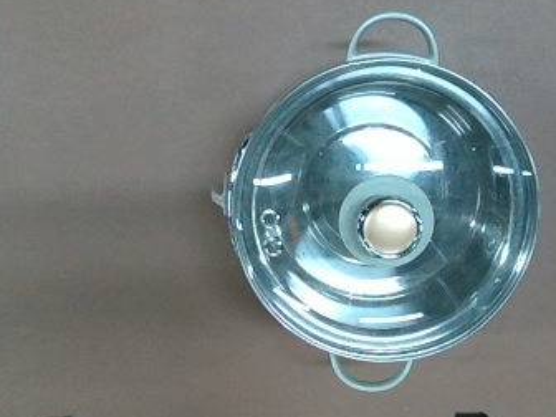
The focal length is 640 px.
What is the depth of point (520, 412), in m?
0.659
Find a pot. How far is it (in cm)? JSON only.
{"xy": [388, 227], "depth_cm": 45.2}
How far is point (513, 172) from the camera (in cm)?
51.9
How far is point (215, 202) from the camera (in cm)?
63.9
